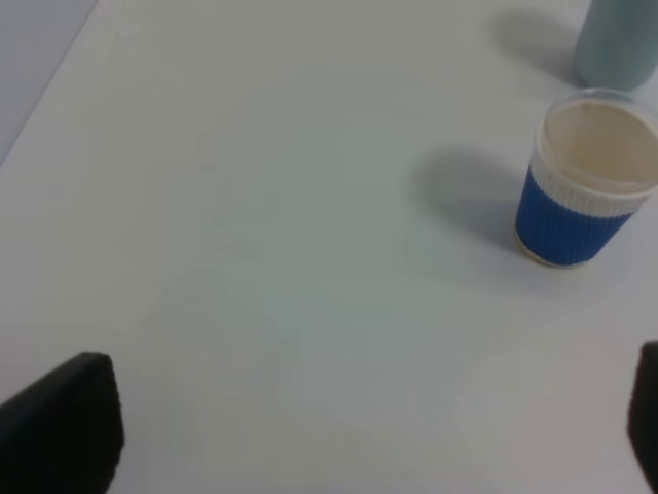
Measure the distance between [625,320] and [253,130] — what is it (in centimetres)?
25.6

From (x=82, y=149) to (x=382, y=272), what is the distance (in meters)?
0.210

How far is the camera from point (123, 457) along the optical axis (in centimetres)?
28.5

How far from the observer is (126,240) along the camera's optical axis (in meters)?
0.360

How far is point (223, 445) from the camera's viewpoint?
0.289 metres

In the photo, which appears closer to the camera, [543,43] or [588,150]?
[588,150]

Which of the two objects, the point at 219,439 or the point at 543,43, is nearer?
the point at 219,439

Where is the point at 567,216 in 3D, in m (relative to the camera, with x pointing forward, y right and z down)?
(0.314, 0.116, -0.017)

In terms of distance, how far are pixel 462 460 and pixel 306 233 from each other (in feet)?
0.502

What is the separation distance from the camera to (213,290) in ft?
1.120

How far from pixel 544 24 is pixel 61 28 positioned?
37.3cm

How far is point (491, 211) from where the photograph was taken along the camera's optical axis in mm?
383

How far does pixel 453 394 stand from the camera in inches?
12.17

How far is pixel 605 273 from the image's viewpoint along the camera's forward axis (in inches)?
14.09

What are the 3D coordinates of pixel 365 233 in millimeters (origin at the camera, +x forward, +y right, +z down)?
(370, 18, -11)

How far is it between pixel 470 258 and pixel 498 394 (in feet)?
0.274

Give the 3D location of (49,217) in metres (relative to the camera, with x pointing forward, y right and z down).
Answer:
(0.368, -0.167, -0.019)

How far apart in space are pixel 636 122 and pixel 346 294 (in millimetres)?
169

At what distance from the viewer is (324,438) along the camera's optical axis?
29.3cm

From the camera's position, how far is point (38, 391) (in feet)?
0.336
